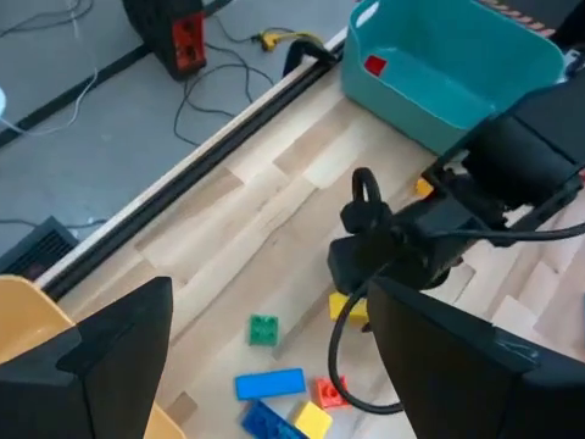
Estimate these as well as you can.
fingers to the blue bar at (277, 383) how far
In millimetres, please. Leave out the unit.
363
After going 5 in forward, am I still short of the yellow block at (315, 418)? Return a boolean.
True
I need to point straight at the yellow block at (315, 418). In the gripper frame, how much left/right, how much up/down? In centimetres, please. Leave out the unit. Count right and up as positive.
7.0, -27.3
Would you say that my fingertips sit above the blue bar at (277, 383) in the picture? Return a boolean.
True
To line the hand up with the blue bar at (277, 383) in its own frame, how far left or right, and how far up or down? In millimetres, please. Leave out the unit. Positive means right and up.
34, -259
